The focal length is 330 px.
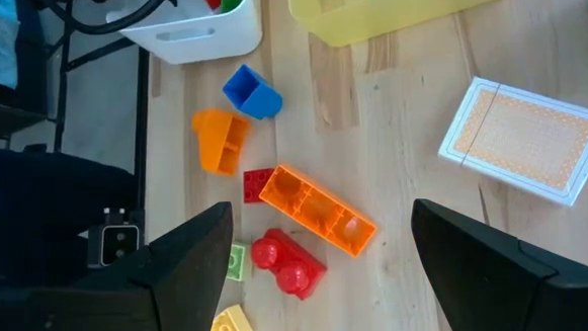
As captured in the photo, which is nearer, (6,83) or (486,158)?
(486,158)

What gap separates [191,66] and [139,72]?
3.73 inches

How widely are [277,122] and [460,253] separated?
0.28 m

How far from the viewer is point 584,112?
21.5 centimetres

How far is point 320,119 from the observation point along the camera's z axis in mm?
321

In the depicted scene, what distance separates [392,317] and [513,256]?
22.8 centimetres

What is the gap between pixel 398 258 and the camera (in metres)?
0.27

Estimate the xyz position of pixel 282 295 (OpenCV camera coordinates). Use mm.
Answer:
(-10, 121, 310)

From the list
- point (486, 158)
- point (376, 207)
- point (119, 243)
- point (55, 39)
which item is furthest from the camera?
point (55, 39)

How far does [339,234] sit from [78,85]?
224.0 centimetres

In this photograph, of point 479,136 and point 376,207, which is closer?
point 479,136

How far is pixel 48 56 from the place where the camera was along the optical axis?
216.0cm

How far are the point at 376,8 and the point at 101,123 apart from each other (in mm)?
1933

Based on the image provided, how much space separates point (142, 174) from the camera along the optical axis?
1.367 ft

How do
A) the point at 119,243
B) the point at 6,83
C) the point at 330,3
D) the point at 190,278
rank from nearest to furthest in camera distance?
the point at 190,278, the point at 330,3, the point at 119,243, the point at 6,83

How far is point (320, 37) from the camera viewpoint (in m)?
0.30

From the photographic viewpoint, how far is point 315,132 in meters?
0.32

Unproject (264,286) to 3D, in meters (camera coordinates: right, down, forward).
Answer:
(-0.028, 0.117, 0.320)

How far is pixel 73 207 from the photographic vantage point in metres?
0.78

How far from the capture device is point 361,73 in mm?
309

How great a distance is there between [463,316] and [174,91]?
0.41 metres

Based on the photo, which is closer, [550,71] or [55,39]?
[550,71]

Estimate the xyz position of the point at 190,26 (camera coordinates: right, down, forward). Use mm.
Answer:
(-97, -131, 310)
